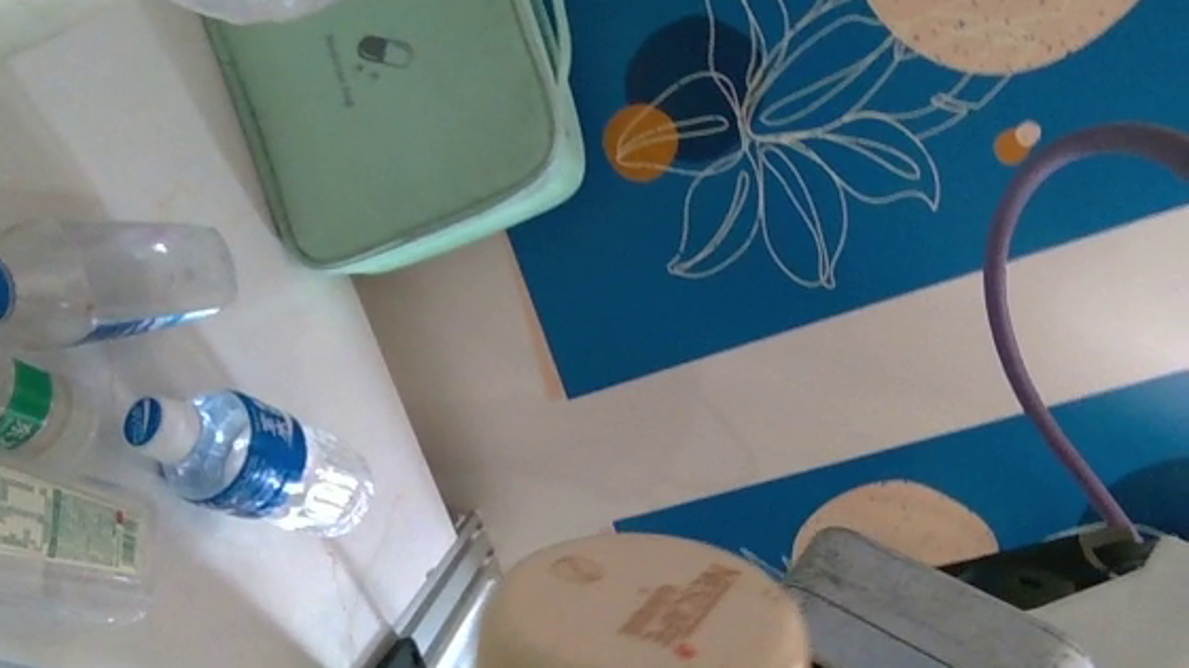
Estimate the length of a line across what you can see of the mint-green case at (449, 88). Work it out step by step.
Real size ~ 24.0 cm
Endpoints: (257, 161), (568, 44)
Size in the image = sqrt((568 - 257)**2 + (161 - 44)**2) = 332 px
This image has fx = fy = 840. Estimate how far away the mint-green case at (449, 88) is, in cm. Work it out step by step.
Distance = focal length * real size / size in the image = 840 * 24.0 / 332 = 60.7 cm
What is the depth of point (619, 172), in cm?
69.2
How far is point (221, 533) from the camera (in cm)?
47.5
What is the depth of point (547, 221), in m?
0.717
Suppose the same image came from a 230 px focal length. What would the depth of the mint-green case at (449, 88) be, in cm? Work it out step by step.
Distance = focal length * real size / size in the image = 230 * 24.0 / 332 = 16.6 cm
